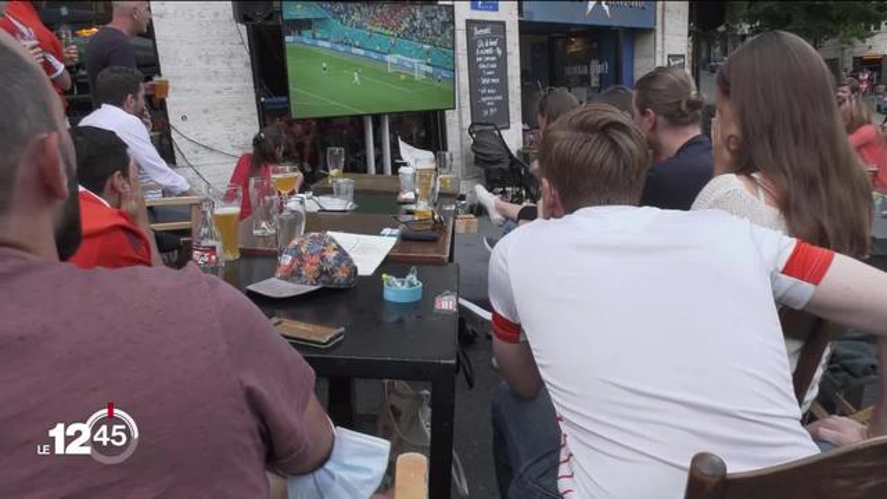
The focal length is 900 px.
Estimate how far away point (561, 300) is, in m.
1.703
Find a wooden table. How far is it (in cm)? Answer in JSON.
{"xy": [362, 228], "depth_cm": 262.1}
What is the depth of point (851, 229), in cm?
195.1
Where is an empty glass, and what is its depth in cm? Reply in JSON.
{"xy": [262, 205], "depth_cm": 261.1}
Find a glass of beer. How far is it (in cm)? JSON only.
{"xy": [227, 219], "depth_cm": 230.8}
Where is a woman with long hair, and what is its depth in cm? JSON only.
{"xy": [787, 154], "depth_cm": 198.2}
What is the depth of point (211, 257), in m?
2.190
